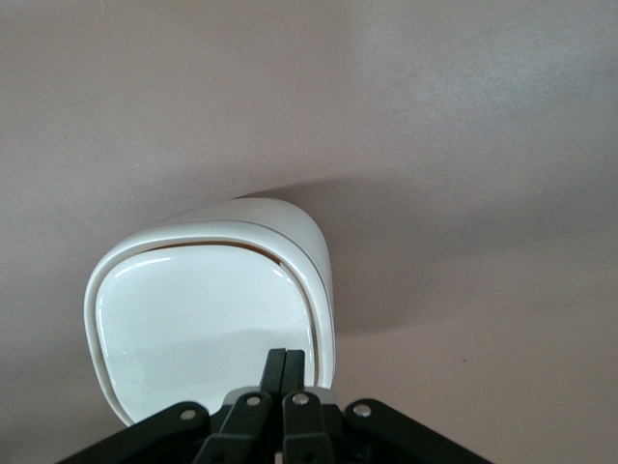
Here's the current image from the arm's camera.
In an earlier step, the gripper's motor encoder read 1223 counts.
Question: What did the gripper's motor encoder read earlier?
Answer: The encoder read 1223 counts.

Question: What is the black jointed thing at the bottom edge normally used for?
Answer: Grasping and holding objects

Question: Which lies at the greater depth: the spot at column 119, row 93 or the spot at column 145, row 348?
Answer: The spot at column 119, row 93, I'd say.

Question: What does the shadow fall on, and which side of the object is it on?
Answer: The shadow falls on the plain beige surface, to the right of the white object.

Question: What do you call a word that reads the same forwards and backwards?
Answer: A palindrome

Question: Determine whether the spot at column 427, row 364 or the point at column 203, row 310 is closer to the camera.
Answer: The point at column 203, row 310, by the look of it.

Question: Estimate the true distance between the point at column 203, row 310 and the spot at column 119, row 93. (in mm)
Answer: 212 mm or so.

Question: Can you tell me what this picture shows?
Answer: A glossy white object with a rounded-square face sits against a plain beige surface, with a black gripper reaching in from the bottom edge.

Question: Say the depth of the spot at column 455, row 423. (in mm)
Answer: It's 345 mm away.

